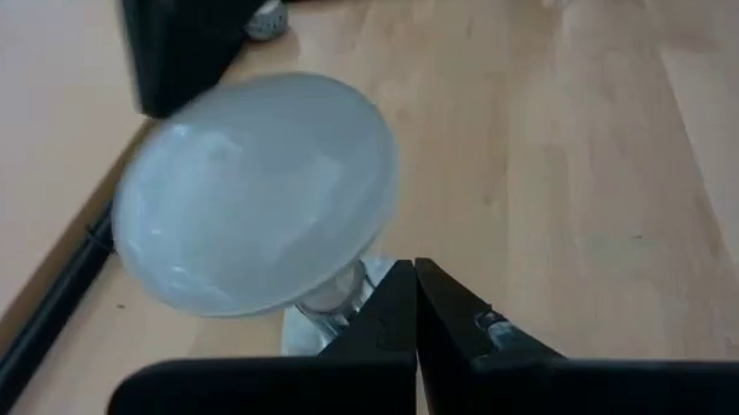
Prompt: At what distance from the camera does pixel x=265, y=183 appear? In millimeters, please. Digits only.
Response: 129

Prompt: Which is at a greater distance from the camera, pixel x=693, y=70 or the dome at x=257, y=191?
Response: pixel x=693, y=70

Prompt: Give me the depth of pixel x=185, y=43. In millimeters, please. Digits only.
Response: 142

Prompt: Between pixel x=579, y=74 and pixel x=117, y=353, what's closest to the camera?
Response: pixel x=117, y=353

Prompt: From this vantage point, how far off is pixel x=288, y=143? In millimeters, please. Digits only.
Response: 132

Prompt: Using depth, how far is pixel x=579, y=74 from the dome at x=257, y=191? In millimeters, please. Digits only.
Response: 348

